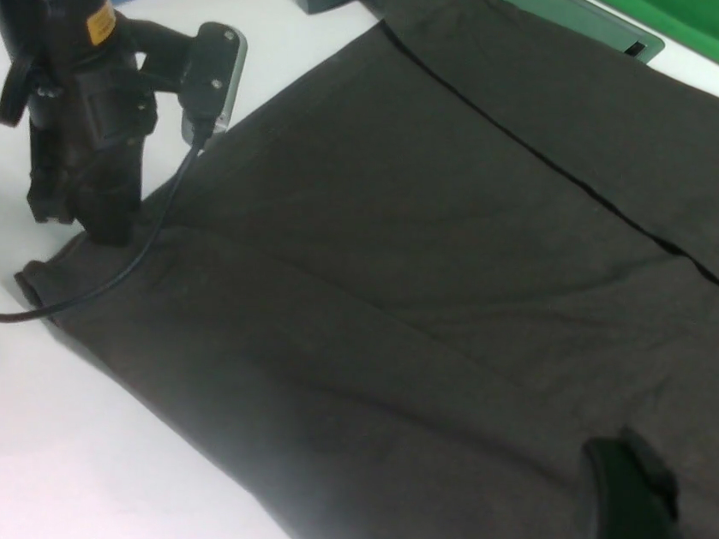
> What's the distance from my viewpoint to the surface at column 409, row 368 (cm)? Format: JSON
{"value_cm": 48.3}
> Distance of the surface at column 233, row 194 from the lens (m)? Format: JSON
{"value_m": 0.577}
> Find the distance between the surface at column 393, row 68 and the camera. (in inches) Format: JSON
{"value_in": 26.4}
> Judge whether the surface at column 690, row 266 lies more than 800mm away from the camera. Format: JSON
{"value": false}
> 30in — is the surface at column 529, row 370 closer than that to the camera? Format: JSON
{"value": true}
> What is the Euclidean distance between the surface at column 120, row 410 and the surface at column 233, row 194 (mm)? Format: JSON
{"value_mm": 183}
